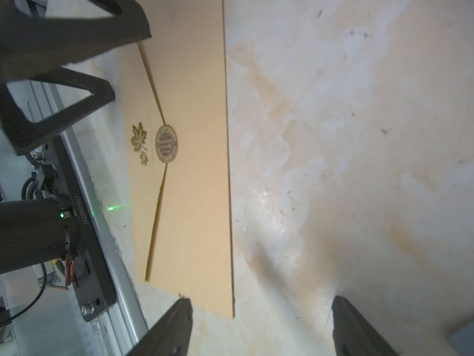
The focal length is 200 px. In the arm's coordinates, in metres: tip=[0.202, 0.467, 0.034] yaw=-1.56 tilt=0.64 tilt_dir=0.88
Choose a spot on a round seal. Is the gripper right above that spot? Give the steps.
Round seal: pixel (166, 143)
Going straight down, the gripper lands at: (278, 286)
Error right in the image ≈ -0.089 m
Error up in the image ≈ 0.077 m
Image right, in the arm's axes = (cos(yaw), sin(yaw)) = (cos(-1.56), sin(-1.56)) = (0.011, -1.000)
Image up, in the arm's axes = (-sin(yaw), cos(yaw)) = (1.000, 0.011)
Move = error right · image right + error up · image up = -0.089 · (0.011, -1.000) + 0.077 · (1.000, 0.011) = (0.076, 0.090) m
New position = tip + move = (0.202, 0.467) + (0.076, 0.090) = (0.278, 0.557) m
Length of the move = √(0.076² + 0.090²) = 0.118 m
Lined up (within 0.02 m)? 0.118 ≥ 0.02, so no
